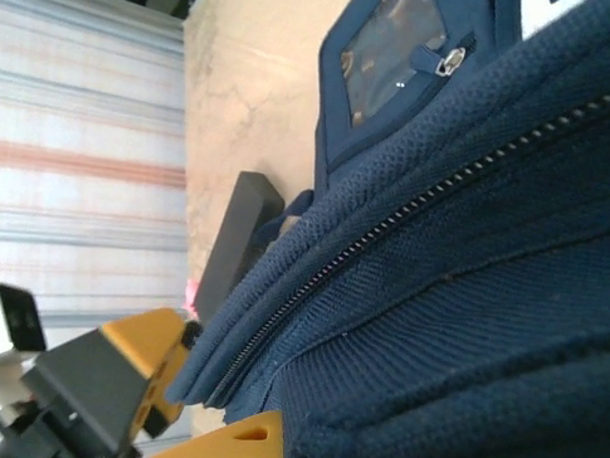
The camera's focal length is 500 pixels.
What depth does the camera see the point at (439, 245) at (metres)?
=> Approximately 0.082 metres
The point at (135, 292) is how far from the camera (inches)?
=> Approximately 28.5 inches
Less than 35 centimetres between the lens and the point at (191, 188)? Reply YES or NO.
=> NO
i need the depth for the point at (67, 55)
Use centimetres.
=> Approximately 73.0 centimetres
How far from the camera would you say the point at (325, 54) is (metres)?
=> Approximately 0.374 metres
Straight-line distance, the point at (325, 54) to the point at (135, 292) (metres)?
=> Approximately 0.493 metres
